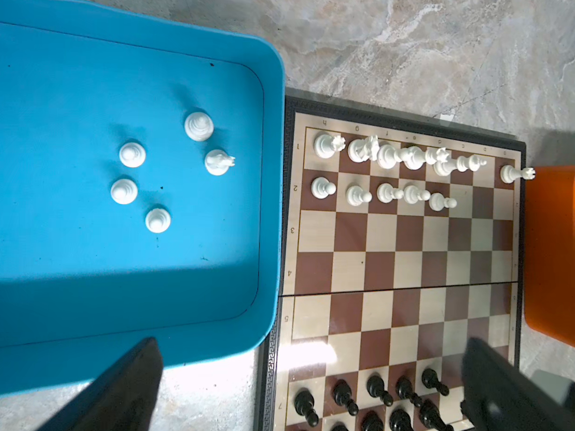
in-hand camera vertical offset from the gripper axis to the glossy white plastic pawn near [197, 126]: 0.015 m up
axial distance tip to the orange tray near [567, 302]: 0.172 m
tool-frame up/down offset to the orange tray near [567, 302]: 0.173 m down
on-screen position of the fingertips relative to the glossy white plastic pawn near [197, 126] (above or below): below
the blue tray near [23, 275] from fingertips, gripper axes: 0.174 m left; 0.052 m down; 0.087 m forward
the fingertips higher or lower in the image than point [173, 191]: lower
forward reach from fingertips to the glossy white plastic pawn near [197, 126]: 0.152 m
